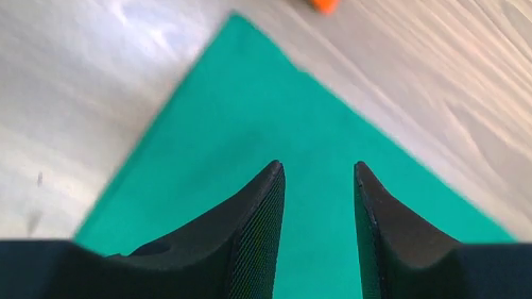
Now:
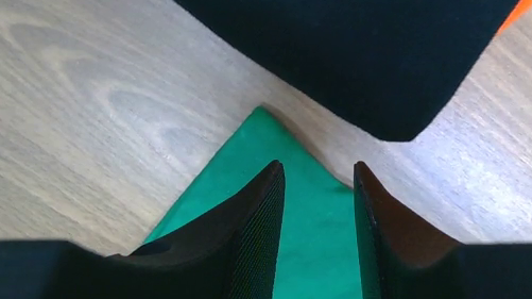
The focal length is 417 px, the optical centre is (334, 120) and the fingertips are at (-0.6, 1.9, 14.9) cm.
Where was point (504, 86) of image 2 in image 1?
[392, 1]
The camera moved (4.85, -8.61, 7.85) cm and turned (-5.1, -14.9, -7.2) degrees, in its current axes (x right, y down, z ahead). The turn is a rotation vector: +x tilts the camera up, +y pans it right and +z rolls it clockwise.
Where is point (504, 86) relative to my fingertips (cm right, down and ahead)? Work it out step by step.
In image 1: (392, 1)
Lens distortion: small
Corrected for the turn = (392, 1) rotated by (5.1, 14.9, 7.2) degrees = (532, -35)
Parallax in y = -35 - 86 = -121 px
Pixels from centre = -35 - 120 = -155 px
Depth = (focal length * move down - pixels from centre * move ahead) / parallax = (417 * (-8.61) - (-155) * 7.85) / (-121) = (-3590.37 - (-1216.75)) / (-121) = -2373.62 / (-121) = 19.6 cm
Right of the camera = (x - centre x) * depth / focal length = (504 - 334) * 19.6 / 417 = 8.0 cm
Down from the camera = (y - centre y) * depth / focal length = (86 - 120) * 19.6 / 417 = -1.6 cm
Offset = (right, down, depth) - fingertips = (8.0, -1.6, 19.6) - (-0.6, 1.9, 14.9) = (8.6, -3.5, 4.7) cm
Between the fingers? no
